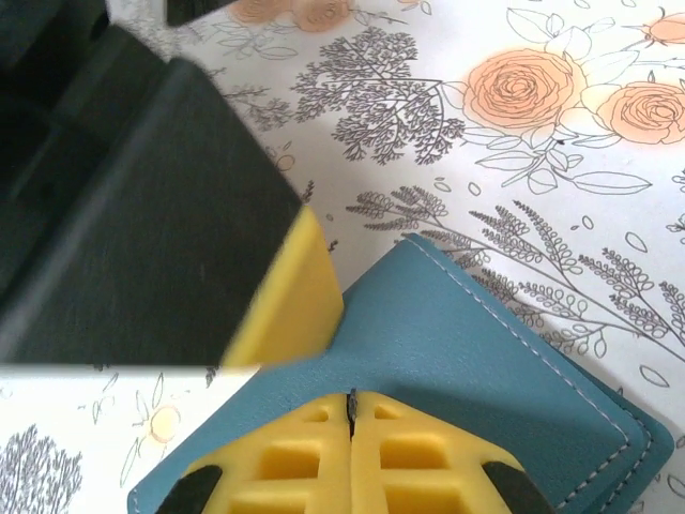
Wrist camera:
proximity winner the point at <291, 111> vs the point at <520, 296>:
point at <520, 296>
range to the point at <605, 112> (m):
0.137
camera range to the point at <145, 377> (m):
0.137
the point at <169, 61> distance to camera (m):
0.070
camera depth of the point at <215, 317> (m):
0.072
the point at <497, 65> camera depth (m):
0.158
